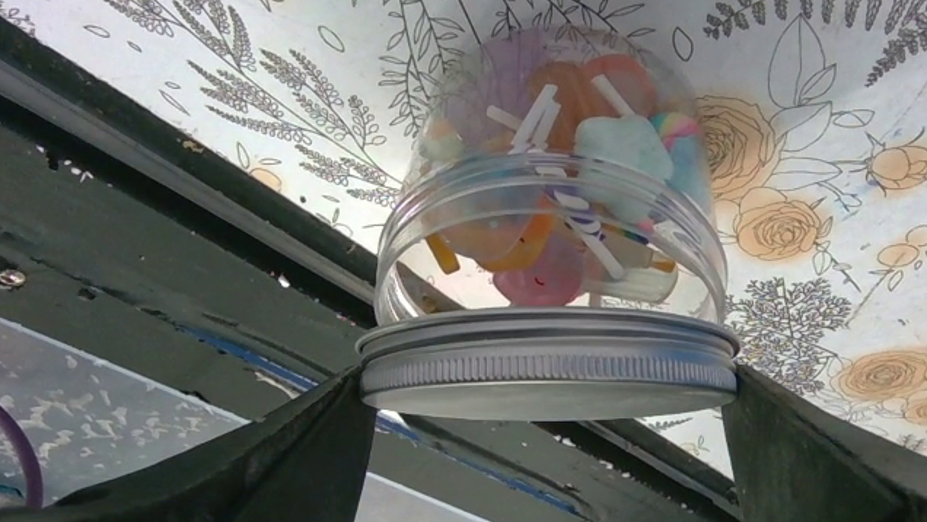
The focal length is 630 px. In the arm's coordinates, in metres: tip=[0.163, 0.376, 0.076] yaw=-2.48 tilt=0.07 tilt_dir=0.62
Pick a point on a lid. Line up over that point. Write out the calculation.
Lid: at (529, 365)
Spot straight below the gripper: (547, 377)
Offset right in the image: about -0.001 m
Offset up in the image: about 0.035 m
Image right, in the arm's axes = (cos(yaw), sin(yaw)) = (cos(-2.48), sin(-2.48)) = (-0.789, -0.614)
Image up, in the arm's axes = (-sin(yaw), cos(yaw)) = (0.614, -0.789)
Move = offset right * image right + offset up * image up = -0.001 * (-0.789, -0.614) + 0.035 * (0.614, -0.789) = (0.022, -0.027) m
New position = tip + move = (0.163, 0.376) + (0.022, -0.027) = (0.185, 0.349) m
Distance to move = sqrt(0.022^2 + (-0.027)^2) = 0.035 m
Lined up before the move (within 0.02 m)? 0.035 >= 0.02, so no
